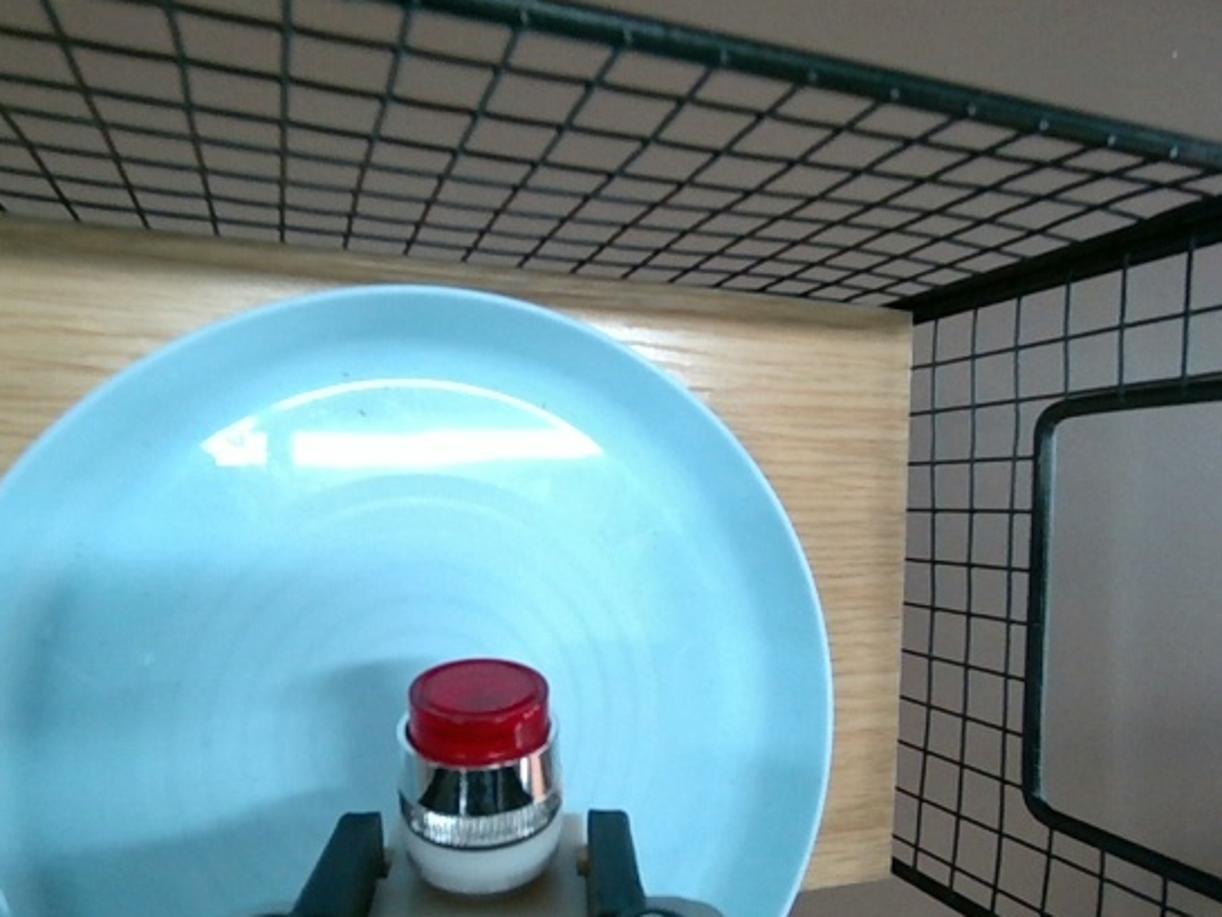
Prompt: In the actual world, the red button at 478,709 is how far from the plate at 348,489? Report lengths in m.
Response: I'd say 0.071 metres.

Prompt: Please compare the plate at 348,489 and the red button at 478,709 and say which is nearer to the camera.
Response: The red button is closer to the camera.

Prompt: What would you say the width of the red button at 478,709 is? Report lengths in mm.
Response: Around 22 millimetres, I'd say.

